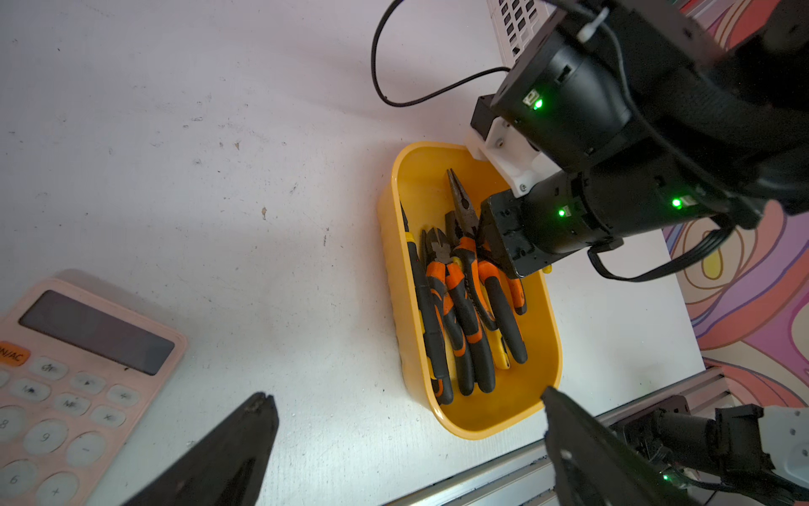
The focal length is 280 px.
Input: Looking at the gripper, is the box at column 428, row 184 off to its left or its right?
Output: Right for the box at column 428, row 184.
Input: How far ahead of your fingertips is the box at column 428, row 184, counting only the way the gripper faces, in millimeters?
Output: About 265 mm along the axis.
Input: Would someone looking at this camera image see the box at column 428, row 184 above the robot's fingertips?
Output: Yes.
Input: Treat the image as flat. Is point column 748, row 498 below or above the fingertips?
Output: In the image, point column 748, row 498 is below the fingertips.
